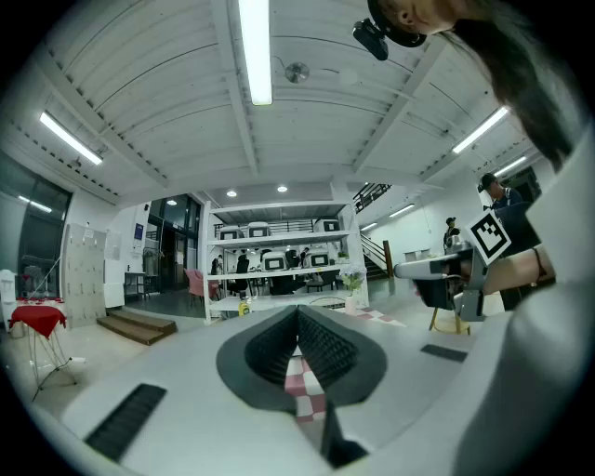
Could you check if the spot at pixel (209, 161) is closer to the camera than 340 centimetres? yes
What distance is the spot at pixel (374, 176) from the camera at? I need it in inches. 105.1 inches
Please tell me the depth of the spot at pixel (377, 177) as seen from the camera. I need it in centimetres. 267.9 centimetres
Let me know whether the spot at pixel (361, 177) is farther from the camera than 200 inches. no
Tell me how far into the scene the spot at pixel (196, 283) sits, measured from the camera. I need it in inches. 112.7 inches
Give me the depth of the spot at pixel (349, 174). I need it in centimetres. 261.6 centimetres
